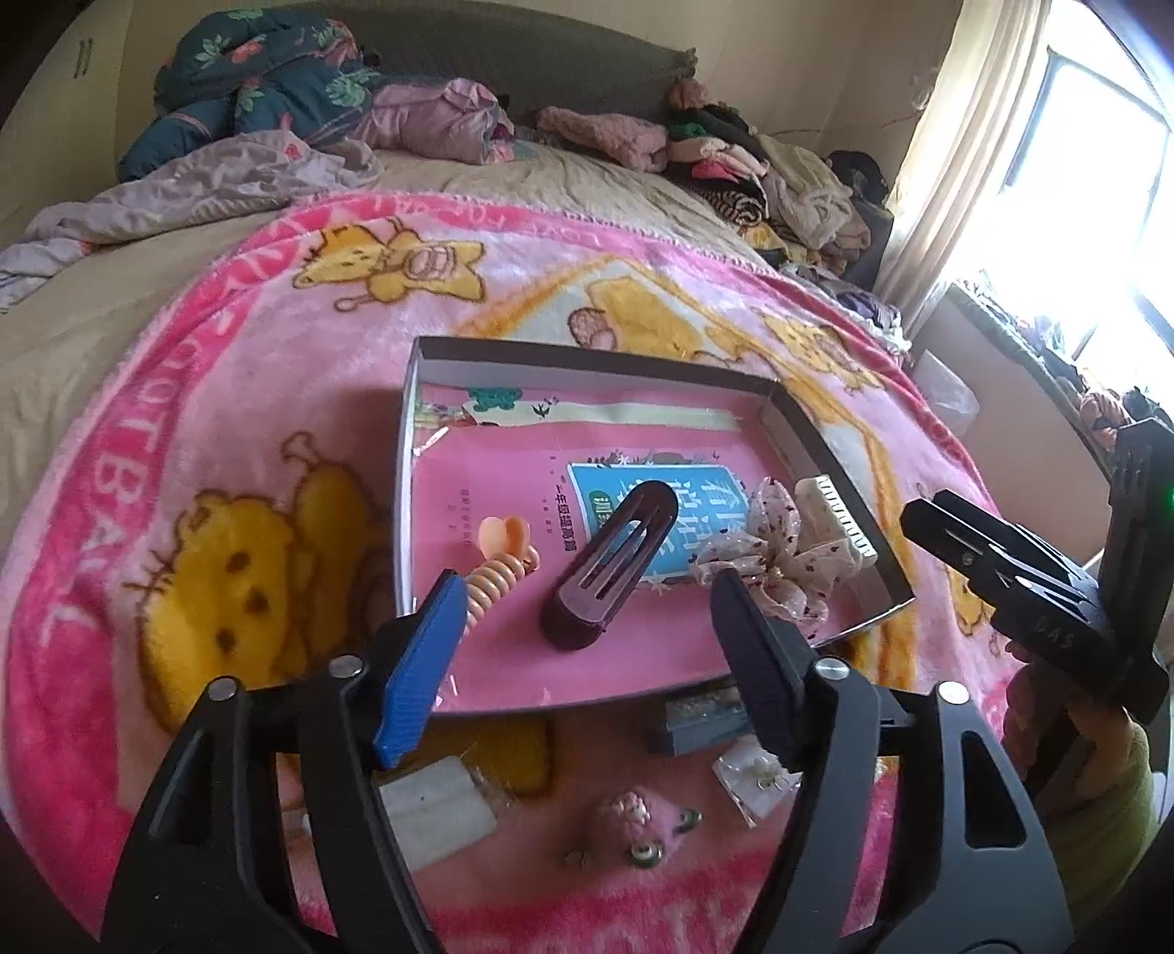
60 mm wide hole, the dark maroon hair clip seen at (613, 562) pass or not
Yes
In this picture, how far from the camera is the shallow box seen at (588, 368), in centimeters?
32.1 cm
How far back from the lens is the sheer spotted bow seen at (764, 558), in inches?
9.5 in
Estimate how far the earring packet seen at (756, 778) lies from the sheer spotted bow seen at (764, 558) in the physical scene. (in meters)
0.123 m
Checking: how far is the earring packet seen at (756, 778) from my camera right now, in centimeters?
16.9 cm
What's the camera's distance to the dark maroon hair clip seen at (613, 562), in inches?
9.0 in
